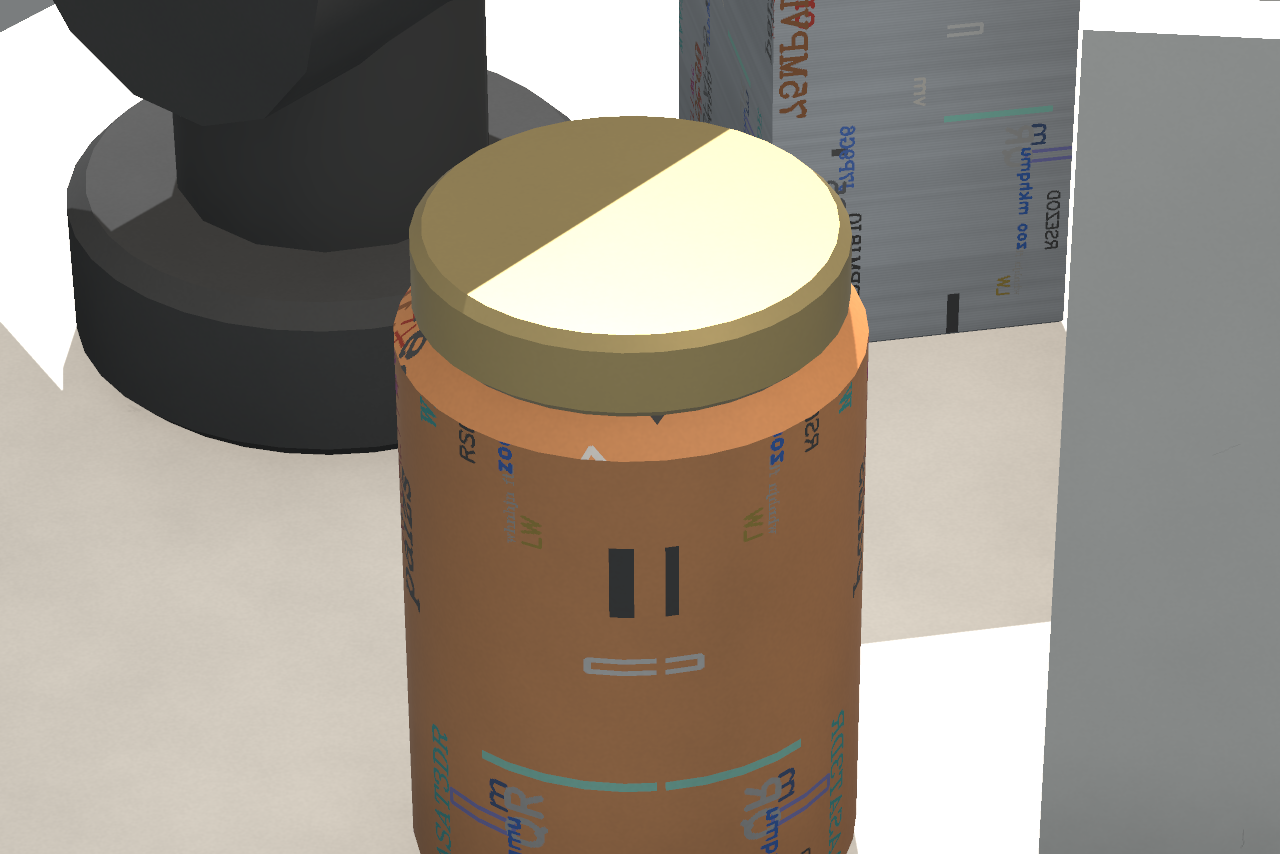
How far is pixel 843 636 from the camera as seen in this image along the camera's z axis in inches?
30.81

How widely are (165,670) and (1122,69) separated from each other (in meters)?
0.238

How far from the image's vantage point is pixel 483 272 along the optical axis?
0.744 meters

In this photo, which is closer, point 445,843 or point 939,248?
point 445,843

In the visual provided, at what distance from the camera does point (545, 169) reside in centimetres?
77.0

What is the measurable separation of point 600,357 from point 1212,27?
0.345 feet

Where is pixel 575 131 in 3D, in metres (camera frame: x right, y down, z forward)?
(-0.011, -0.048, 0.780)

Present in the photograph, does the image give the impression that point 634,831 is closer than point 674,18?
Yes

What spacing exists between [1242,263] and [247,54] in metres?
0.221

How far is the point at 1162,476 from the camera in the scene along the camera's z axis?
2.490 ft

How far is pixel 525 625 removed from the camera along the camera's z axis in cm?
75.9

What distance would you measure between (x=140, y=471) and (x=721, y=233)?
203 mm

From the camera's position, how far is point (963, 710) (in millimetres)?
856

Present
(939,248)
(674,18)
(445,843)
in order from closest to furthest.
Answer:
(445,843) → (939,248) → (674,18)

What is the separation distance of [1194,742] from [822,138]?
18.5cm

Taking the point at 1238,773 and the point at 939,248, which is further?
the point at 939,248

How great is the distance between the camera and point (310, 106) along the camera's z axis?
0.902 meters

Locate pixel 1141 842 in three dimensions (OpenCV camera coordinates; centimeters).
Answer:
(8.4, 7.0, 80.1)

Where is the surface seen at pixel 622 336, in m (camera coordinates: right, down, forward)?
(-0.003, -0.014, 0.729)

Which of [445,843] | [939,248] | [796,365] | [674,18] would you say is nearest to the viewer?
[796,365]

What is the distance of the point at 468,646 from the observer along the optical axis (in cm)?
76.9

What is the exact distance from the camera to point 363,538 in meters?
0.901

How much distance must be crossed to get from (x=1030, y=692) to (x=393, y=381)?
0.460ft
